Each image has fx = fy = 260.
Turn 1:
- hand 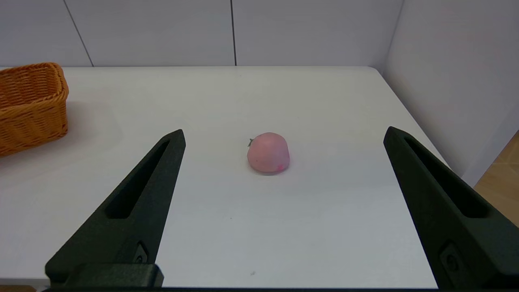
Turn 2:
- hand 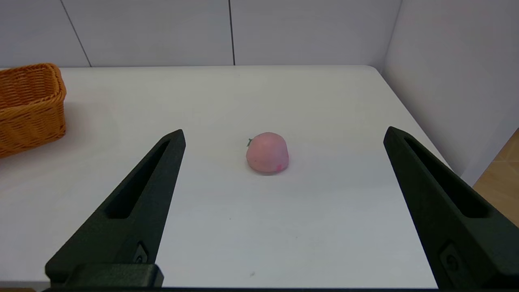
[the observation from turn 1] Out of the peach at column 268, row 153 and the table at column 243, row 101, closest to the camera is the peach.
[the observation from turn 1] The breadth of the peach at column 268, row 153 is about 2.2 in.
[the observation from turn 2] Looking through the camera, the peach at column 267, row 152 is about 13.4 in away.
